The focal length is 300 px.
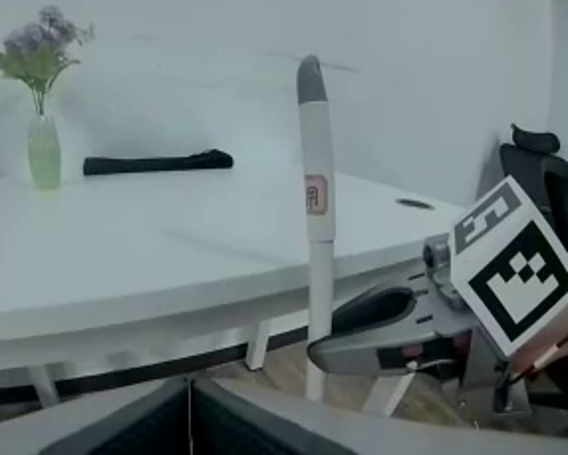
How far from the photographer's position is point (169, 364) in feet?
3.284

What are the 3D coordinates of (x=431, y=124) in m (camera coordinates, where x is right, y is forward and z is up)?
(0.686, 1.349, 0.457)

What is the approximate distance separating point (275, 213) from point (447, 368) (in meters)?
0.259

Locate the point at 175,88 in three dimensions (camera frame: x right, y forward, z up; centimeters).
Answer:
(-25.4, 67.6, 35.4)

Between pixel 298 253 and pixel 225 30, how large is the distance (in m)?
0.701

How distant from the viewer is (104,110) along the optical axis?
590 mm

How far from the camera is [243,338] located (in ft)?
3.760

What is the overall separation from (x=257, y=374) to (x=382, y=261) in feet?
3.031

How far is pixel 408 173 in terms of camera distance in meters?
1.343

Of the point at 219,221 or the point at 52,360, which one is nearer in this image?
the point at 52,360

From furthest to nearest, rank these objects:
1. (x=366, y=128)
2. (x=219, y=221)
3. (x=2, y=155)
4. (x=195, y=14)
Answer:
1. (x=366, y=128)
2. (x=195, y=14)
3. (x=2, y=155)
4. (x=219, y=221)

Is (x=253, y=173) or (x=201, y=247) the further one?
(x=253, y=173)

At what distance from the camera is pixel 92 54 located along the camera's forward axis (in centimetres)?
53.2

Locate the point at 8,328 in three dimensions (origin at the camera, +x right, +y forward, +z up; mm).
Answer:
(-166, 129, -66)

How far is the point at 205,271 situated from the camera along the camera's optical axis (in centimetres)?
22.5

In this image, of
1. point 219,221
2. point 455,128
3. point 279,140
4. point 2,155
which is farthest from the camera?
point 455,128

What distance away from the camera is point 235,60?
0.746 meters

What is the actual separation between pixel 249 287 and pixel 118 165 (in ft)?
1.693

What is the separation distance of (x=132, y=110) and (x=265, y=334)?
871 mm

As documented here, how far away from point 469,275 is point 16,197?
56.0 centimetres

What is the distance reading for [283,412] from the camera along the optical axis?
0.085m

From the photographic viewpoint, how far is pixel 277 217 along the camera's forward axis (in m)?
0.381

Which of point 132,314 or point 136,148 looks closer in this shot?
point 132,314
